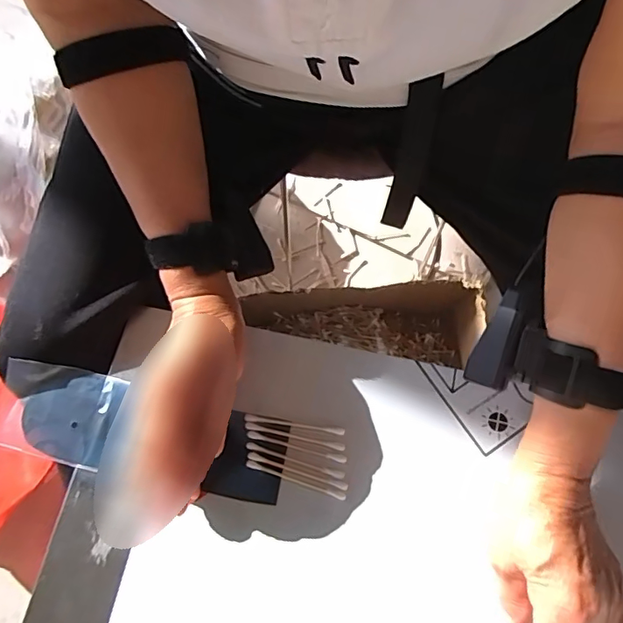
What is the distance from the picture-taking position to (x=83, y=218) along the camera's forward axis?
0.384 meters

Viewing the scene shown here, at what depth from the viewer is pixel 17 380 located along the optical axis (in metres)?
0.373

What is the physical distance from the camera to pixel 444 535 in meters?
0.346

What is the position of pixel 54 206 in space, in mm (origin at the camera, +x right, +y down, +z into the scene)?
(-198, -81, 389)

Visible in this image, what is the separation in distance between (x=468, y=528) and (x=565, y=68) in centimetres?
34.1

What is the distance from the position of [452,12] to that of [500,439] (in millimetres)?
278

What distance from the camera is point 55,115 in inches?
30.57

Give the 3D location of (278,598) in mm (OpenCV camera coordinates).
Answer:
(-22, 192, 337)

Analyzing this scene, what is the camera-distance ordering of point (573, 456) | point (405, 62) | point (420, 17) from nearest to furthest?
point (420, 17) < point (405, 62) < point (573, 456)

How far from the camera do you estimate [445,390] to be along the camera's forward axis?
1.239ft

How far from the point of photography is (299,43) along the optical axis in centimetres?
23.3

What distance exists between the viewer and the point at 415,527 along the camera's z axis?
35.0cm

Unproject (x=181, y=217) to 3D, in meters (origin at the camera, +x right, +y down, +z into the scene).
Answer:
(-0.088, -0.063, 0.340)

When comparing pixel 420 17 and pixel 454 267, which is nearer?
pixel 420 17

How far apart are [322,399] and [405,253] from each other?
0.574 m

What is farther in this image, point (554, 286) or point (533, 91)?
point (533, 91)

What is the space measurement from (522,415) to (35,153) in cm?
67.4

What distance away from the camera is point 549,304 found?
0.308 meters

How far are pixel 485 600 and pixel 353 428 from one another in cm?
13.8

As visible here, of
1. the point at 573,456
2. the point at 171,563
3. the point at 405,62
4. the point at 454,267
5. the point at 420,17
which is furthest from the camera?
the point at 454,267

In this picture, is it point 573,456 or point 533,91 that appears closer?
point 573,456

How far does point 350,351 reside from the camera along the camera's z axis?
388 mm

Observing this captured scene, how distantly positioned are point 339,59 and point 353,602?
33.0 centimetres
